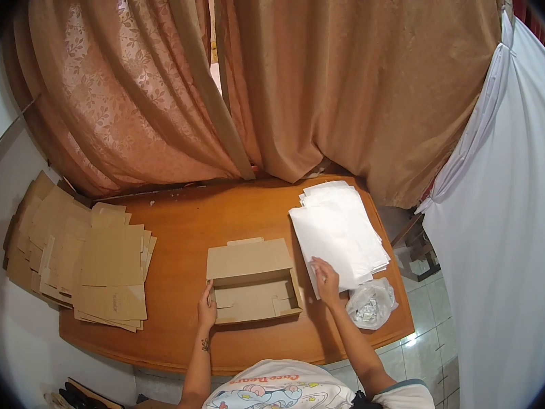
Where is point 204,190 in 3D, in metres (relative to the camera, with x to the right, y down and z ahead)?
(-0.307, -0.064, 0.918)

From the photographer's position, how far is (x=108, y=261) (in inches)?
25.38

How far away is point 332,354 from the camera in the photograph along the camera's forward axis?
531mm

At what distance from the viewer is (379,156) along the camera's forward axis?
0.766 metres

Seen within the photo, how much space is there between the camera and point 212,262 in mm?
649

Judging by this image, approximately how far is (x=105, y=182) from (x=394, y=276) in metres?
1.406

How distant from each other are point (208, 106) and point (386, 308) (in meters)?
0.836

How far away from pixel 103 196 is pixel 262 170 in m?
0.888

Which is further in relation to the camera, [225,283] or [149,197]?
[149,197]

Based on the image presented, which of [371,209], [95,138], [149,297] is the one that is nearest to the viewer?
[95,138]

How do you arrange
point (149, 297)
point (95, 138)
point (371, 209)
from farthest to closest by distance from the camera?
point (371, 209) → point (149, 297) → point (95, 138)

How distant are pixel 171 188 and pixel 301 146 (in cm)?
66.0

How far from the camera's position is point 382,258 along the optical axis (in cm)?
70.3

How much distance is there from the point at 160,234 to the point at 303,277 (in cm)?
59.0

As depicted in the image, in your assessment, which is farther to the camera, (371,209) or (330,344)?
(371,209)

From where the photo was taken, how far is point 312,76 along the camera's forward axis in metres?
0.529

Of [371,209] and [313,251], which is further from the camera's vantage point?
[371,209]

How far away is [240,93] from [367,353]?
2.675 ft

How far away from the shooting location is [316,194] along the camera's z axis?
0.875 metres

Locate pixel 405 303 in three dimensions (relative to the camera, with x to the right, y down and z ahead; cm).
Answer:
(50.4, 37.5, 61.6)

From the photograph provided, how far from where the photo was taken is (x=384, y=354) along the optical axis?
1.041 metres

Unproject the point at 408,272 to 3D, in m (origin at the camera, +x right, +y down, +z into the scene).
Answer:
(1.099, 0.550, 1.381)

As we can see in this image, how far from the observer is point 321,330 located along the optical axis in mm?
591
